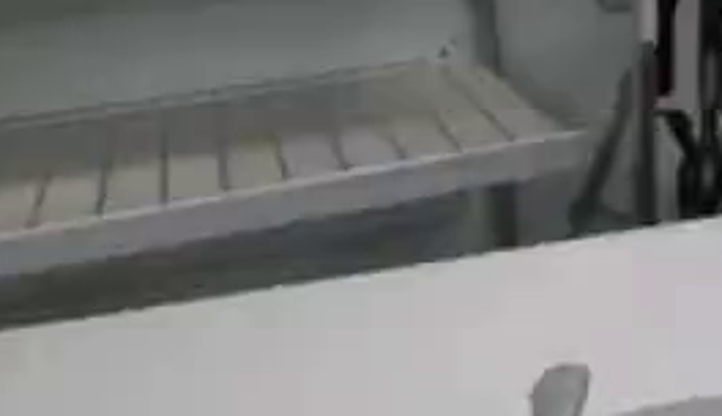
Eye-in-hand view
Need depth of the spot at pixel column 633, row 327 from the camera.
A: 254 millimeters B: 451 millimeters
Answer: B
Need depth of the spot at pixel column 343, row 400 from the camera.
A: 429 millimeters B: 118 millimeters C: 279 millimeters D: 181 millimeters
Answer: A
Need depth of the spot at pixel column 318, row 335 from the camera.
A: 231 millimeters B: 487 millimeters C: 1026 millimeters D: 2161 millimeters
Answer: B
